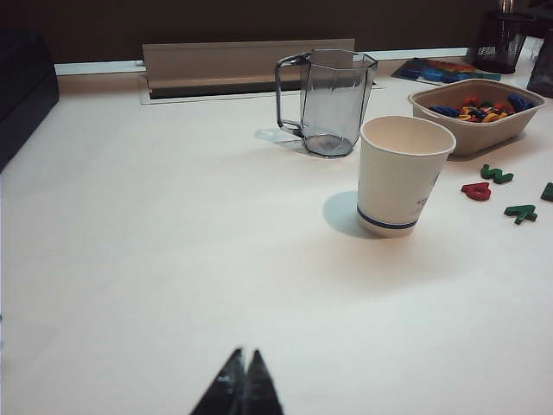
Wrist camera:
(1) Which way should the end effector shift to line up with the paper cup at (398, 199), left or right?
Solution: right
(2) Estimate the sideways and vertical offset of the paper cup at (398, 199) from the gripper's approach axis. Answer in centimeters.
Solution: right by 9.8 centimetres / down by 6.4 centimetres
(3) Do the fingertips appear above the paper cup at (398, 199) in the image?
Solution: no
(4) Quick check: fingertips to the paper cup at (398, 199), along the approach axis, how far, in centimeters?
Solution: 21.0 centimetres
